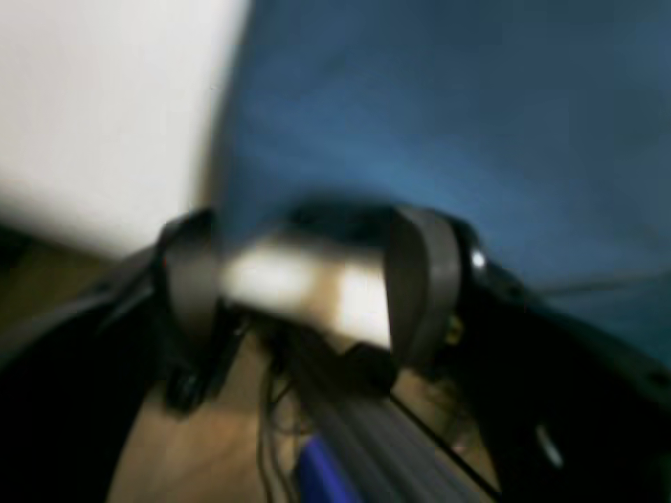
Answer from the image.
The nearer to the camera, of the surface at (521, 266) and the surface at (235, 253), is the surface at (235, 253).
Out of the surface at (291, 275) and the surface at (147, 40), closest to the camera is the surface at (147, 40).
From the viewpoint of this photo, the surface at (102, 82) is 3.9 inches away.
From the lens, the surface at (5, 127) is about 3.7 inches away.
